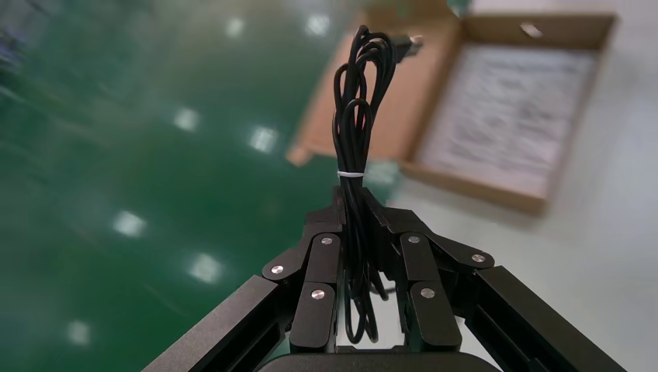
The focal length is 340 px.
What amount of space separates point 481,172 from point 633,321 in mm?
208

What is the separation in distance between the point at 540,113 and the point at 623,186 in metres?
0.121

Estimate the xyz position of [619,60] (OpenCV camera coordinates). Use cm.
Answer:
(34.0, -15.2, 39.3)

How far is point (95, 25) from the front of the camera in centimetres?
272.6

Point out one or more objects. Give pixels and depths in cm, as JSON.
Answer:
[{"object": "open cardboard box", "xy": [496, 192], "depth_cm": 39.4}]

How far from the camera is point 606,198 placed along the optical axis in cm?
36.1

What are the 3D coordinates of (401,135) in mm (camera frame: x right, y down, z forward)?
(95, -73, 447)

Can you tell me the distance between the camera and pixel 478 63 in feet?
1.556

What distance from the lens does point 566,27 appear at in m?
0.410

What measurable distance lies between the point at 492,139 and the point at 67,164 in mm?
2892

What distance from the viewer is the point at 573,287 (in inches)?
13.87

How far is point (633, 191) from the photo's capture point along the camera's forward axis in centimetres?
35.1

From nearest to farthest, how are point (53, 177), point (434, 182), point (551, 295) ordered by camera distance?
point (551, 295) → point (434, 182) → point (53, 177)

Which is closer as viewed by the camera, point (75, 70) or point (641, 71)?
point (641, 71)

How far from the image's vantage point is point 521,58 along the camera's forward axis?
448 mm

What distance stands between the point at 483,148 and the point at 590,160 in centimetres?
11.4

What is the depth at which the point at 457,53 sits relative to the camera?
480mm

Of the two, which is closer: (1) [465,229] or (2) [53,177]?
(1) [465,229]
